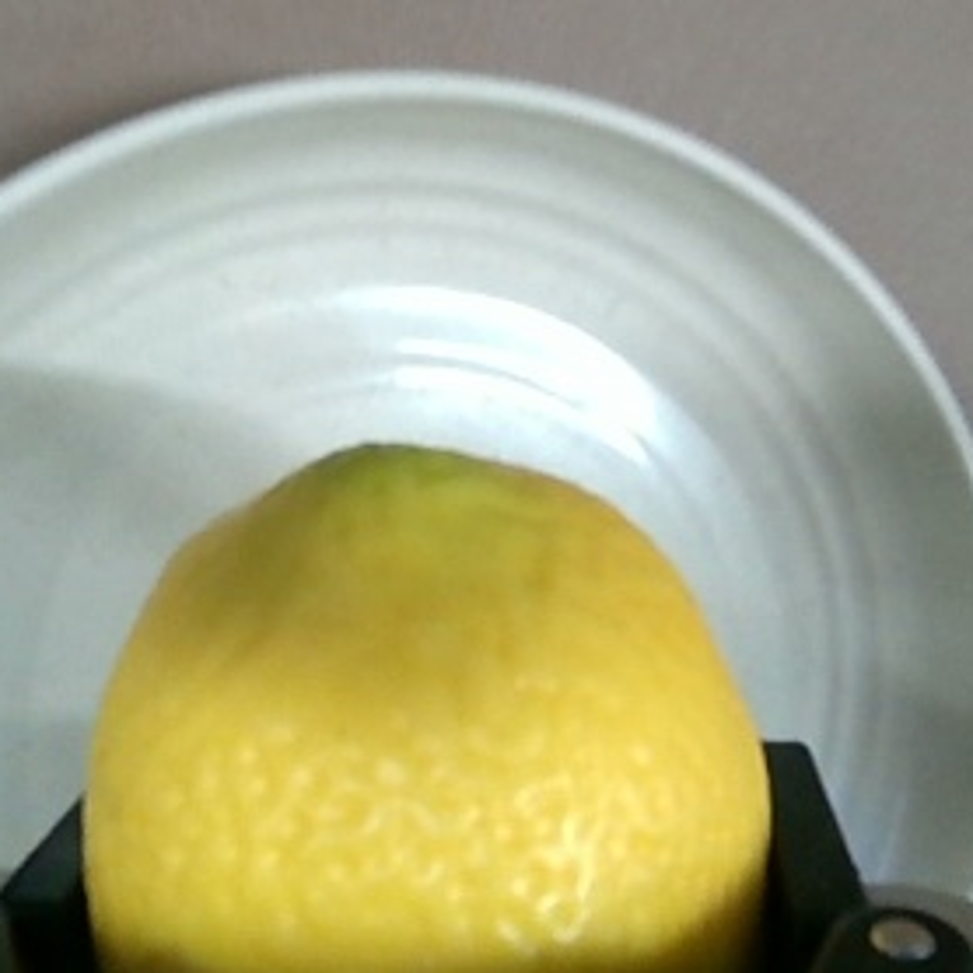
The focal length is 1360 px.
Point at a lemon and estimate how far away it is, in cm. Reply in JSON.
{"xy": [428, 789], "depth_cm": 10.4}
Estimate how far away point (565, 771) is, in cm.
10.7
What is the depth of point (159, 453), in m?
0.19
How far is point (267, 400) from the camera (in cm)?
19.7
